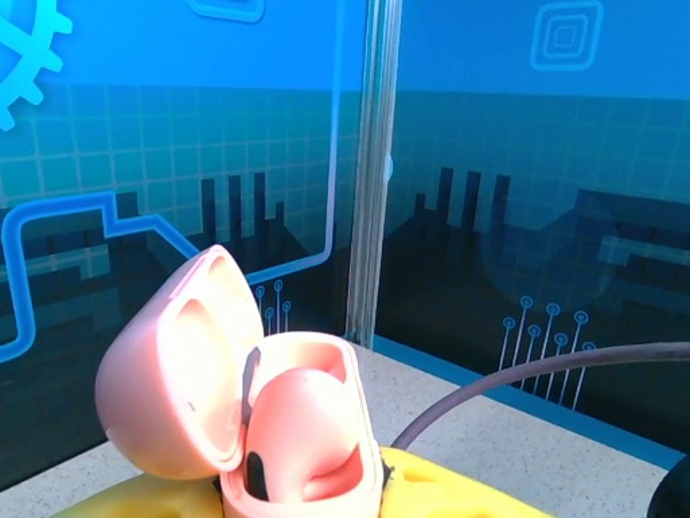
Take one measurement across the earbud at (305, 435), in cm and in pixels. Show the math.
True size ≈ 1.5 cm
Opposite edges: (246, 435), (357, 435)
Apparent size = 357 − 246 = 111 px
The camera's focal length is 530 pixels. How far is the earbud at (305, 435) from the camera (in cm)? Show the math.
Depth = focal length × true size ÷ apparent size = 530 × 1.5 ÷ 111 = 7.2 cm
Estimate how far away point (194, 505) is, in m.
0.072
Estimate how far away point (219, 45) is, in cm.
60.9
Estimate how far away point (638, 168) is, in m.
0.611
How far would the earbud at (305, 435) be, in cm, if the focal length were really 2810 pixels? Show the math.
Depth = focal length × true size ÷ apparent size = 2810 × 1.5 ÷ 111 = 38.0 cm
